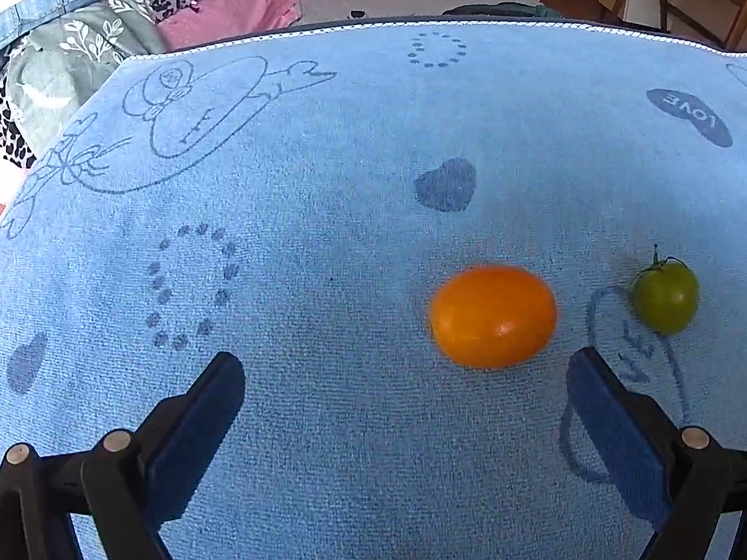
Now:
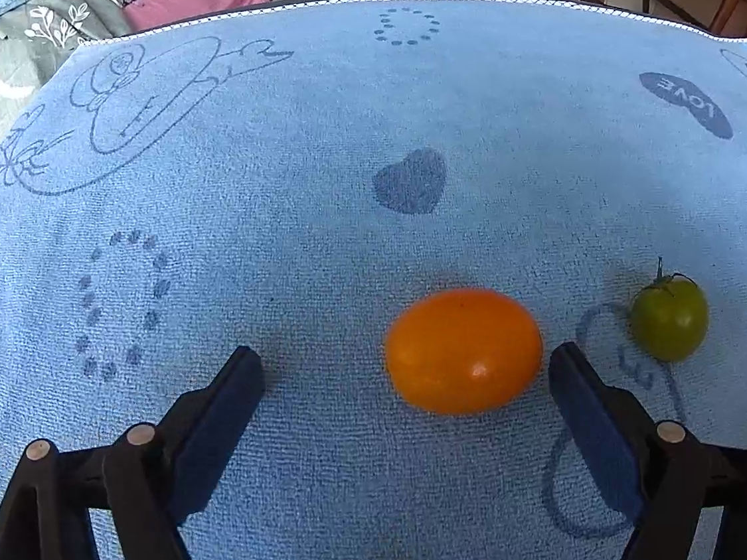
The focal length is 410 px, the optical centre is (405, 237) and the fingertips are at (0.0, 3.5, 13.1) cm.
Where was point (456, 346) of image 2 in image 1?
[486, 310]
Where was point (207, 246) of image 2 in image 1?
[272, 236]
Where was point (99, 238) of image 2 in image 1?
[167, 230]
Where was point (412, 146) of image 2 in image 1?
[446, 156]
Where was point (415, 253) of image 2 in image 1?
[451, 242]
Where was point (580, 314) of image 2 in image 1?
[589, 294]
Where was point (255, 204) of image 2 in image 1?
[314, 202]
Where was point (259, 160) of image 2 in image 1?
[315, 166]
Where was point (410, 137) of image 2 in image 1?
[445, 147]
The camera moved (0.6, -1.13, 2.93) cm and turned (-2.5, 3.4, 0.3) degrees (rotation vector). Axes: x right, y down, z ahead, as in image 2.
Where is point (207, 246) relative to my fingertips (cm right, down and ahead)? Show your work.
Same point in image 1: (272, 236)
Lens distortion: too large to triangulate
Estimated depth ≈ 14.6 cm
Right of the camera ≈ -7.7 cm
Down from the camera ≈ 0.3 cm
From the fingertips = (right, down, depth) − fingertips = (-7.7, 0.3, 14.6) − (0.0, 3.5, 13.1) = (-7.7, -3.2, 1.5) cm
Between the fingers? no
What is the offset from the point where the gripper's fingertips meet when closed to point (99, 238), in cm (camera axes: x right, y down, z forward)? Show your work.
Same point in image 1: (167, 230)
Lens distortion: too large to triangulate
Estimated depth ≈ 14.7 cm
Right of the camera ≈ -13.8 cm
Down from the camera ≈ 0.0 cm
From the fingertips = (right, down, depth) − fingertips = (-13.8, 0.0, 14.7) − (0.0, 3.5, 13.1) = (-13.8, -3.5, 1.6) cm
Between the fingers? no
